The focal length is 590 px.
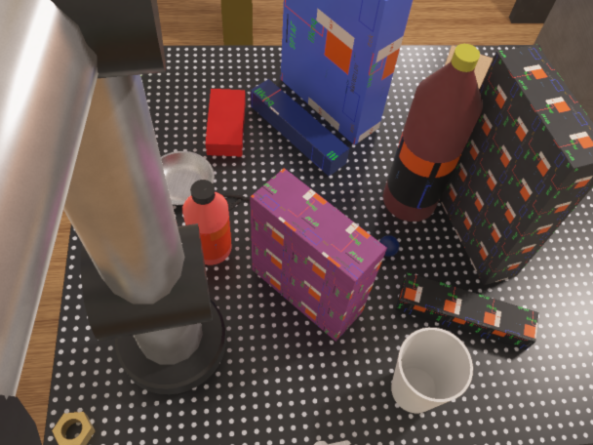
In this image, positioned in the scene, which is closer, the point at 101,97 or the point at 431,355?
the point at 101,97

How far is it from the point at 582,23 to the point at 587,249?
85.9cm

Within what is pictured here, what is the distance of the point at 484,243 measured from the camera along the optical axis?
0.831 m

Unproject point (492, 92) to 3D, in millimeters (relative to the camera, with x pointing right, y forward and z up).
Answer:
(246, 723, 164)

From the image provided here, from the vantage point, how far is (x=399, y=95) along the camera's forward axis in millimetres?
1053

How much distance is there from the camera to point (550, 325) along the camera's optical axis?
837 millimetres

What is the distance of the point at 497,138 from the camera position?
73.4 centimetres

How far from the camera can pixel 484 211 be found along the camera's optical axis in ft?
2.658

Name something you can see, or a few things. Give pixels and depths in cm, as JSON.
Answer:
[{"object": "cup", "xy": [430, 370], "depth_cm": 77.8}, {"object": "box", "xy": [467, 311], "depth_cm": 80.3}, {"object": "ball", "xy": [390, 244], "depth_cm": 85.7}]

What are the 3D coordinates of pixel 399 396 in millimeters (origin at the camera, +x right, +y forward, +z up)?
(130, 737, -221)

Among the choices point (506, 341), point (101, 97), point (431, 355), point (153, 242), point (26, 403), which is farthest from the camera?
point (26, 403)

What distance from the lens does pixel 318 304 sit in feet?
2.509

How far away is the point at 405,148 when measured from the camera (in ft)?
2.628

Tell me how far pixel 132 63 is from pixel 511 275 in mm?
715

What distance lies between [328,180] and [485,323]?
33.2 centimetres

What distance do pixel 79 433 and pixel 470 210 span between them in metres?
0.600

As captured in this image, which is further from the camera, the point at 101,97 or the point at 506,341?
the point at 506,341

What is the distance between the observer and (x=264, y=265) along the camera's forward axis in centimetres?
81.0
